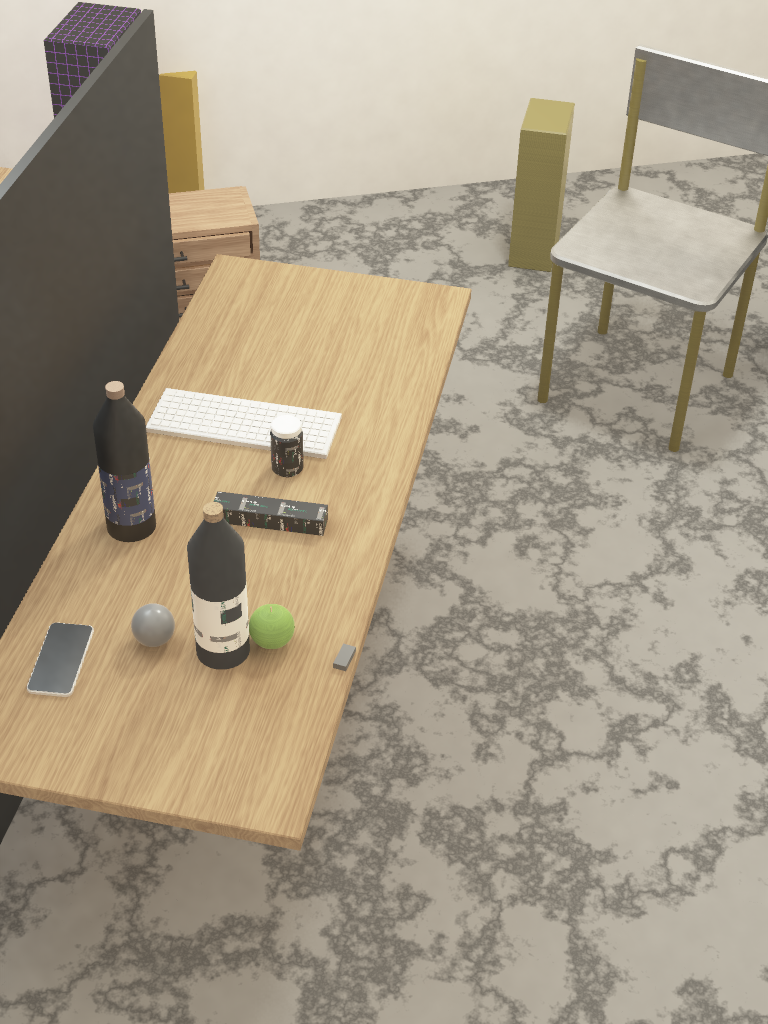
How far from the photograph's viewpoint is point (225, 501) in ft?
8.782

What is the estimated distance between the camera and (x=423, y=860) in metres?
2.901

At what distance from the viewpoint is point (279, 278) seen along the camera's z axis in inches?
129.53

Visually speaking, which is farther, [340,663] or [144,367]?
[144,367]

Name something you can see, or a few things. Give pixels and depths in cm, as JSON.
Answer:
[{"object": "bottle", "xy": [124, 467], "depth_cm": 253.1}, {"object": "keyboard", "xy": [238, 421], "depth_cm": 288.1}]

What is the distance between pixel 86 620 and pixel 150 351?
1004 mm

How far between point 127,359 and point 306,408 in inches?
19.71

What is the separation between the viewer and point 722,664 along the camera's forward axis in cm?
330.5

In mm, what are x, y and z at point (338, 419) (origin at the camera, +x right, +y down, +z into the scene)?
(-88, -180, 2898)

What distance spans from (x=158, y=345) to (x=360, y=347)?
54.9 cm

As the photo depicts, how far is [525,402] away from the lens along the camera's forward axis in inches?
157.58

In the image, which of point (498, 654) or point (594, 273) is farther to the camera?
point (594, 273)

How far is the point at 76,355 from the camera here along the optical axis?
2898 mm

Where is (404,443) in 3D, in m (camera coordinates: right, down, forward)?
(0.039, -0.132, 2.869)

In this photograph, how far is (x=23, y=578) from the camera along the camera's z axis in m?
2.809

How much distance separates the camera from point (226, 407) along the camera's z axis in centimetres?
291.3

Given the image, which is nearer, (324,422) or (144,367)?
(324,422)

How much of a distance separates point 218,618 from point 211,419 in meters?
0.645
